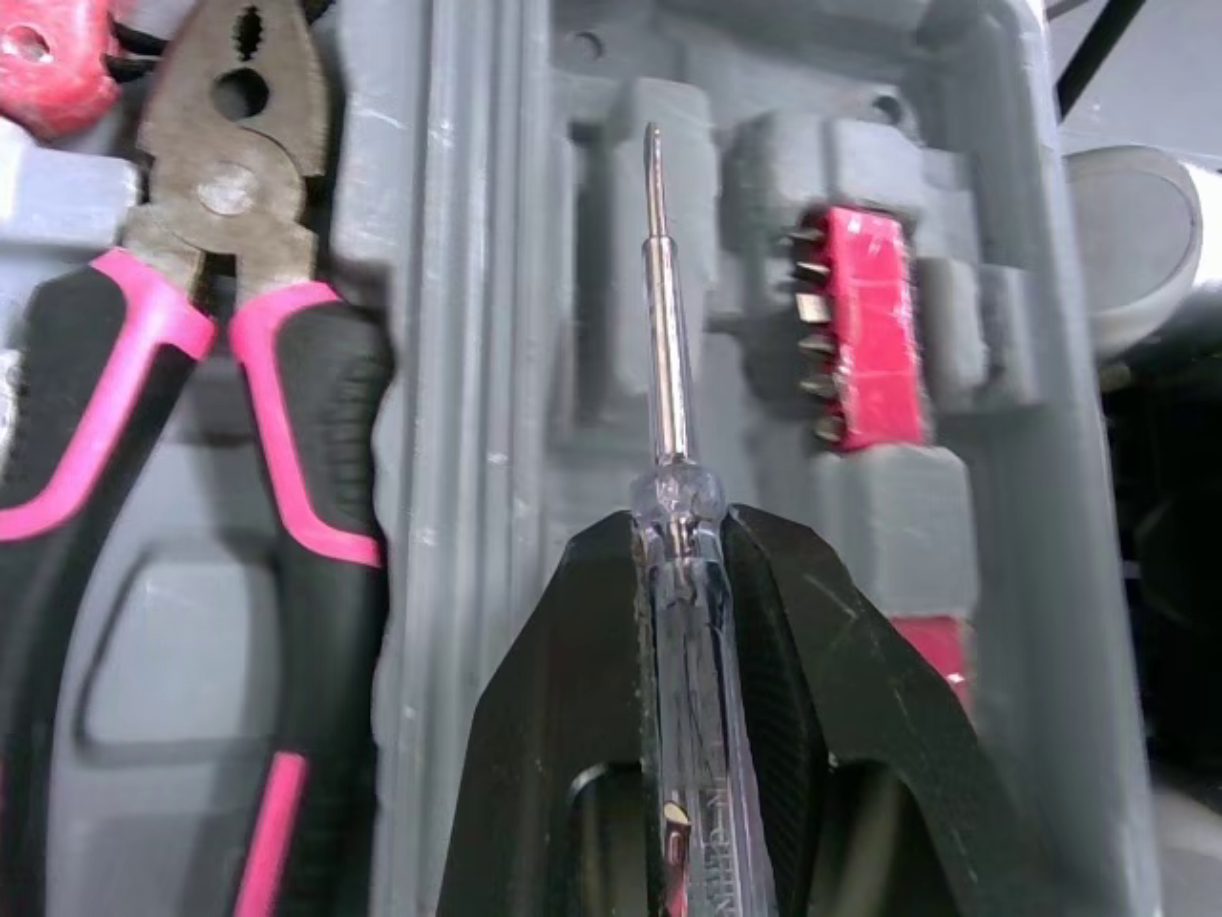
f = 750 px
- What does the red bit holder at (863, 323) measure across? Measure in mm. Roughly is fine.
- approx. 20 mm
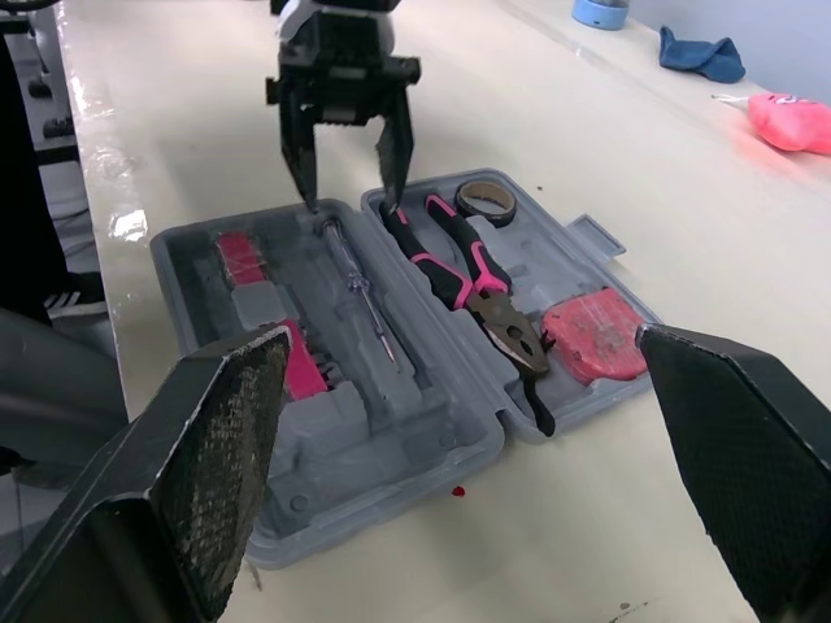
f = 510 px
- What does the tape roll at (487, 200) measure across? Measure in mm. Roughly is fine.
- approx. 42 mm
